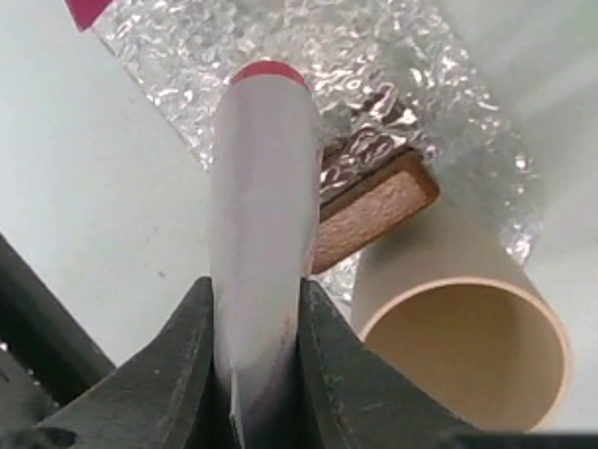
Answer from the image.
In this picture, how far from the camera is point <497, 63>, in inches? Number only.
13.5
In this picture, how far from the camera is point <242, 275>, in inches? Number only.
5.0
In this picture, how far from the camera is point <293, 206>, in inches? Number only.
5.7
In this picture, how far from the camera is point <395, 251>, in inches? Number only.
11.8
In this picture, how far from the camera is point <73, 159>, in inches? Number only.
14.5
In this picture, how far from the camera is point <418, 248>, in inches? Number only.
11.6
